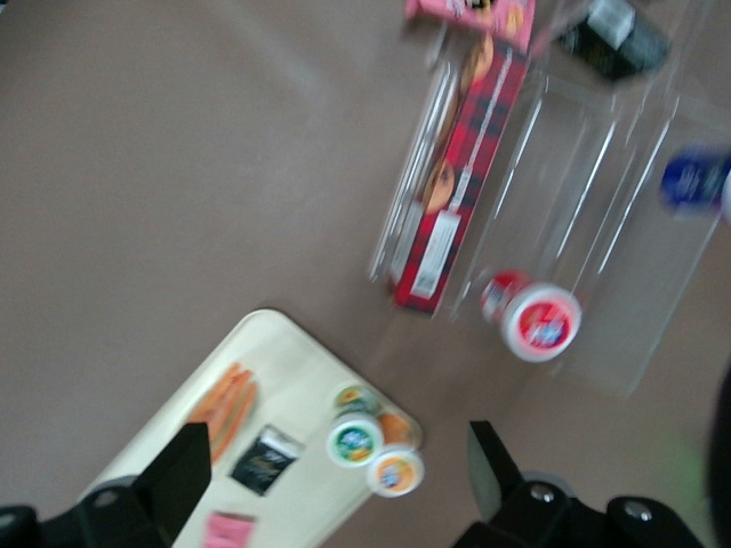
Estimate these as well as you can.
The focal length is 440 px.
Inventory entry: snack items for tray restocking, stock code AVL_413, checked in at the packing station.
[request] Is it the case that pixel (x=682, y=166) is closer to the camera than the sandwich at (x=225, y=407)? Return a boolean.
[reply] True
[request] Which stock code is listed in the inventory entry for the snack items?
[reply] AVL_413
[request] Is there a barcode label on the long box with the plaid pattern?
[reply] Yes, there is
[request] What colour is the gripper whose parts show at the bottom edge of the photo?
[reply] Black
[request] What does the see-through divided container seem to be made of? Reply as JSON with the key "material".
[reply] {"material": "plastic"}
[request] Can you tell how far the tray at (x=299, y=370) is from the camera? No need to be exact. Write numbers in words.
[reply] Five hundred twenty-two millimetres
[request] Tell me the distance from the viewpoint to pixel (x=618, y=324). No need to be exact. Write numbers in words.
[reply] Five hundred twenty-three millimetres
